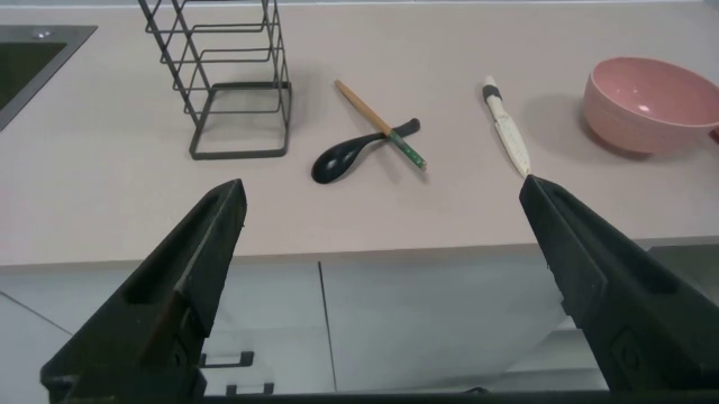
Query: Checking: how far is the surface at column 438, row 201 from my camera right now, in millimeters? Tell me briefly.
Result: The depth of the surface at column 438, row 201 is 410 mm.
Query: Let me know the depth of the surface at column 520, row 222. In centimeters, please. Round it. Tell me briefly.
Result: The surface at column 520, row 222 appears at a camera distance of 39 cm.
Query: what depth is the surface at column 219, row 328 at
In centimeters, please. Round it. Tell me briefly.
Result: From the lens, the surface at column 219, row 328 is about 54 cm away.
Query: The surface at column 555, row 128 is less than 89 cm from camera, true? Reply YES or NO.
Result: YES
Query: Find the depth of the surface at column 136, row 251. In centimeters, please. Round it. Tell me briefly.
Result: Looking through the camera, the surface at column 136, row 251 is about 36 cm away.
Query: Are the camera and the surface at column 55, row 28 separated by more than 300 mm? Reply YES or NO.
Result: YES
